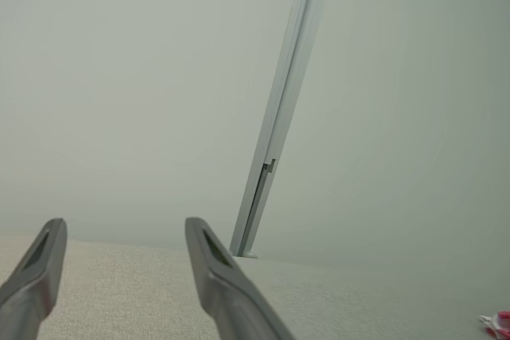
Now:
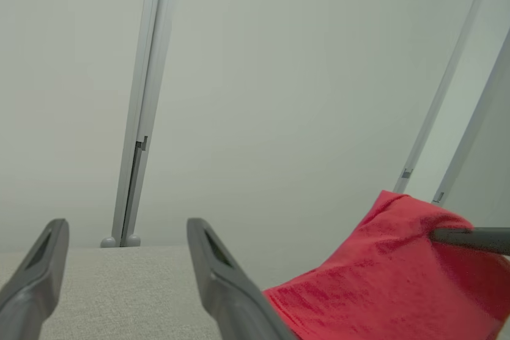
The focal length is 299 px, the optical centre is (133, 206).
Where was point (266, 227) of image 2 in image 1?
[400, 263]
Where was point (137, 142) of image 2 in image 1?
[264, 164]
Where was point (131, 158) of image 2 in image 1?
[256, 179]
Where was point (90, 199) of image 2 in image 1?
[214, 212]
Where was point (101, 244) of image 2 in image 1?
hidden
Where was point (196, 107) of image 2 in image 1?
[328, 133]
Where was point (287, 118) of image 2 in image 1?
[434, 147]
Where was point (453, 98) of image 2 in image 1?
out of view
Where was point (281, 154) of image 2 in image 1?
[425, 184]
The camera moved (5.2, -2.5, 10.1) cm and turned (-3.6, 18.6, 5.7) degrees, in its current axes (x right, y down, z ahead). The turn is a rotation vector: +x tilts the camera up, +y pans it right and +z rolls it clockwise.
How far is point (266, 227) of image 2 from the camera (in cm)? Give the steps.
In image 1: (400, 263)
Lens distortion: too large to triangulate
Depth by eye ≈ 92.3 cm
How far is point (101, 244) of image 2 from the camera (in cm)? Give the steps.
In image 1: hidden, so can't triangulate
Depth by eye ≈ 74.5 cm
